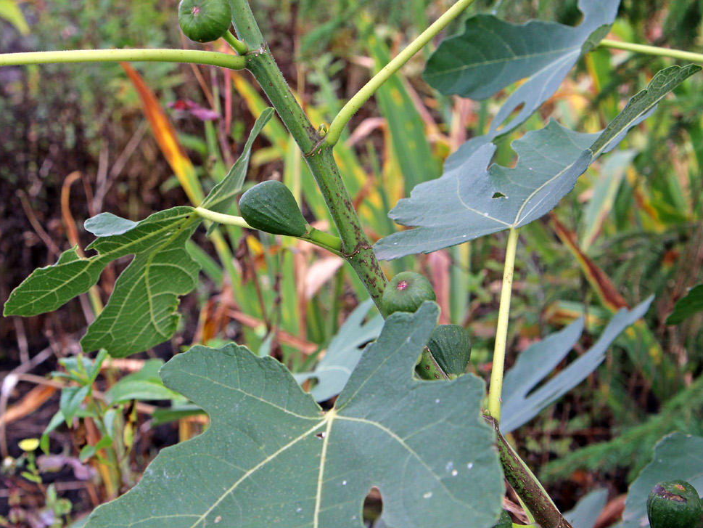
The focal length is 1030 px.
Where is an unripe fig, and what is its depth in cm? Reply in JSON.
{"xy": [672, 512], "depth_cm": 46.1}
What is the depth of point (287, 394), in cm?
44.1
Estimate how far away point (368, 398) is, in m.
0.422
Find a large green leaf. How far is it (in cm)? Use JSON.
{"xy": [310, 458], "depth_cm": 42.1}
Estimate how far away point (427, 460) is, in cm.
38.4
